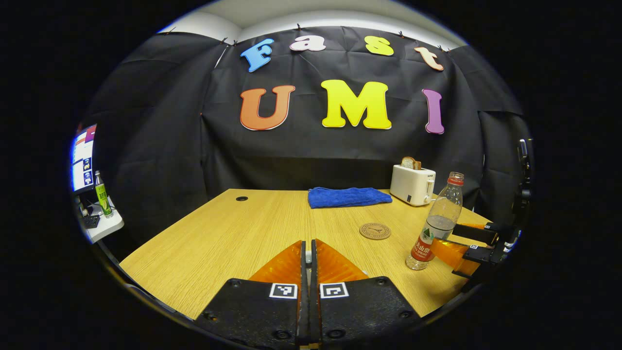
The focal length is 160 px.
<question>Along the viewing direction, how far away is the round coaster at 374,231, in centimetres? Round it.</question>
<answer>About 37 cm.</answer>
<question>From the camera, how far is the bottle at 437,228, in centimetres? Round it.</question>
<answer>About 17 cm.</answer>
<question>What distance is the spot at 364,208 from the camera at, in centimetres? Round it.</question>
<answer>About 55 cm.</answer>
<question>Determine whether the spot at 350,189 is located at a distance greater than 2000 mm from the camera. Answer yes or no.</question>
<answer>No.</answer>
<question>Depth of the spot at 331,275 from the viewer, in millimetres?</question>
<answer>About 84 mm.</answer>
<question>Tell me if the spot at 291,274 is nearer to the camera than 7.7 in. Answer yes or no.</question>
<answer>Yes.</answer>
